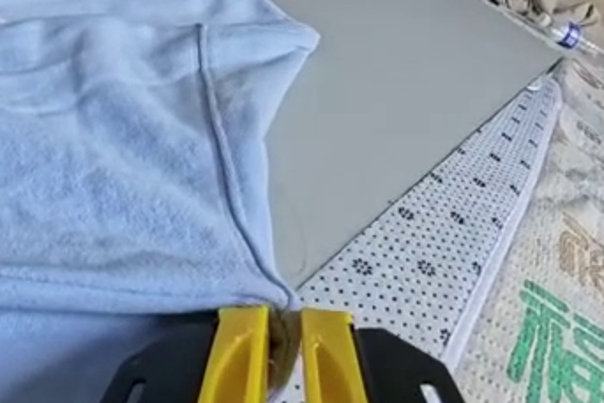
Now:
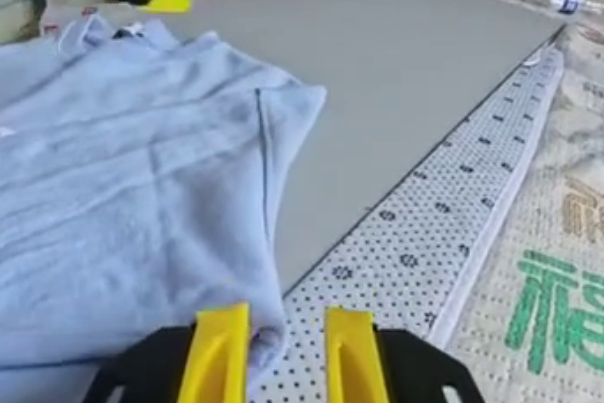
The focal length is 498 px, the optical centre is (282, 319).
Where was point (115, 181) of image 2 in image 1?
[112, 105]
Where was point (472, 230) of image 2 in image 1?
[484, 249]
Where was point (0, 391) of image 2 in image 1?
out of view
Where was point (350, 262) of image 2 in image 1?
[370, 257]
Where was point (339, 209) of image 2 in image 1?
[360, 195]
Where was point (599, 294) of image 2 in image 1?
[587, 339]
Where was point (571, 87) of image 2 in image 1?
[566, 122]
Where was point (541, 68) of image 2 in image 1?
[543, 96]
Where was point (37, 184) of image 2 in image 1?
[29, 88]
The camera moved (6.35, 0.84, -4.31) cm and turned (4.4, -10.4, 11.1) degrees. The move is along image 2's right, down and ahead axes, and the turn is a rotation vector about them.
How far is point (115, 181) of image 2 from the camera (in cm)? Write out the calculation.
Same point in image 1: (112, 105)
Lens distortion: too large to triangulate
Depth ≈ 40.5 cm
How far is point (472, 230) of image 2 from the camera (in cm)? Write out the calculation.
Same point in image 1: (484, 249)
Lens distortion: too large to triangulate
Depth ≈ 41.8 cm
